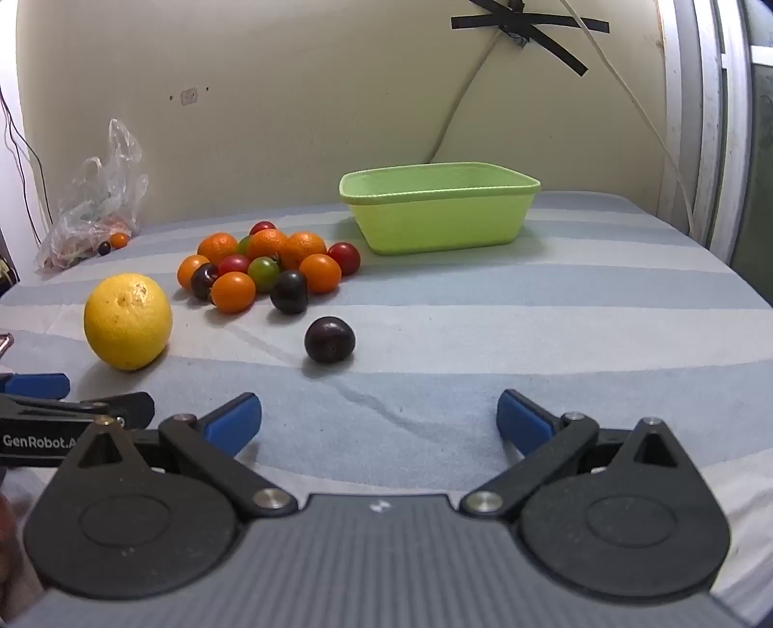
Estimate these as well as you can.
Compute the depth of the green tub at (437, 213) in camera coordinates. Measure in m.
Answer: 0.263 m.
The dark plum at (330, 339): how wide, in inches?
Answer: 1.0 in.
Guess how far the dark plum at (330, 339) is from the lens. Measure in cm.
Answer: 17.8 cm.
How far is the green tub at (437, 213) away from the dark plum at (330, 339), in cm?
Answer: 14.1 cm.
